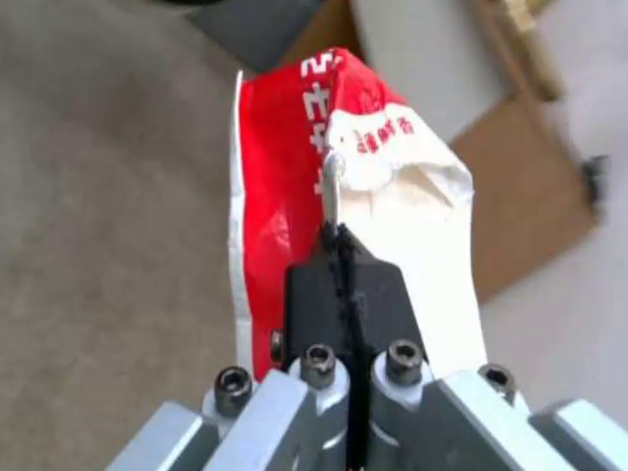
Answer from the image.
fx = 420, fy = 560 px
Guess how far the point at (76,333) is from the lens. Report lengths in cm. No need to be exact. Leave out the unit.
47
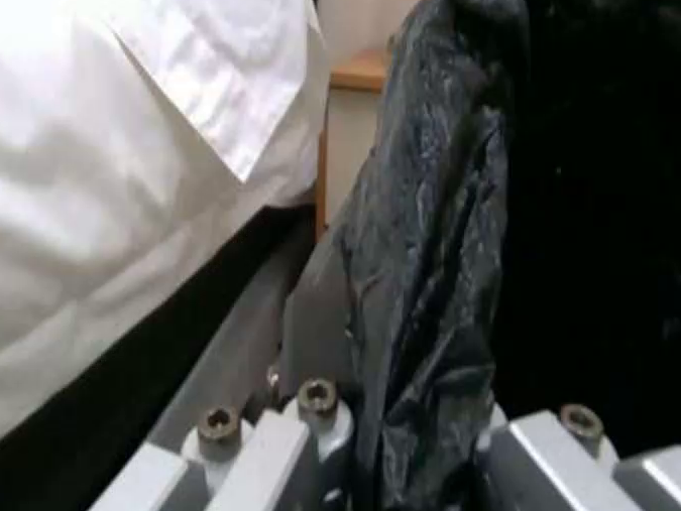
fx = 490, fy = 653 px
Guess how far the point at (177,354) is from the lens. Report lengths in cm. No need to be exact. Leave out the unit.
56
